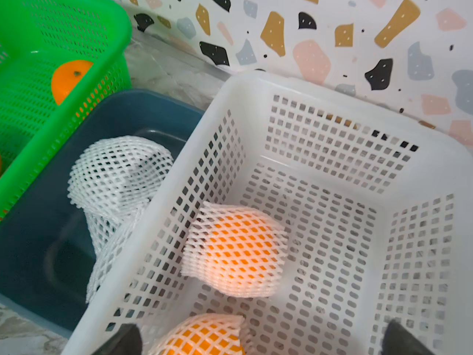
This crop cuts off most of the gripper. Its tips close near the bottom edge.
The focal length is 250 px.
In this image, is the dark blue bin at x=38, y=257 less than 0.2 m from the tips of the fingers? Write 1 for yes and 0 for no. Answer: 0
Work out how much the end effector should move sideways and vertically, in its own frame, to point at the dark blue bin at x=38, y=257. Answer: 0.245 m to the left / 0.088 m down
